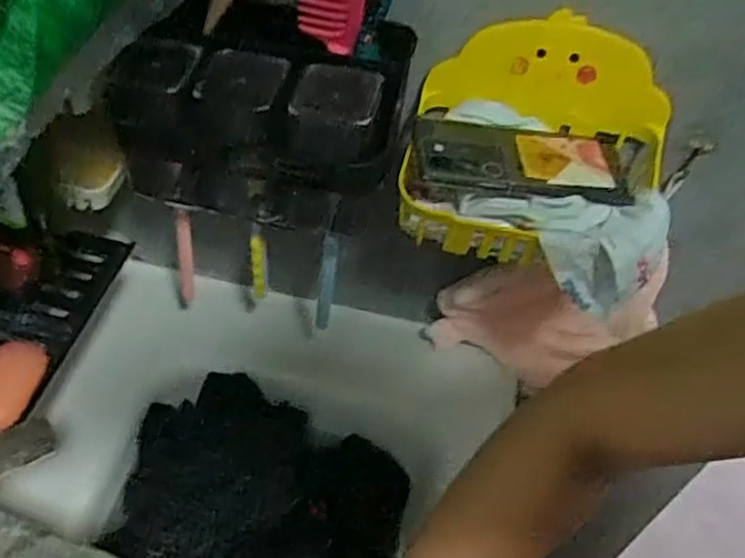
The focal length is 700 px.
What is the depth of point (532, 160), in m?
0.544
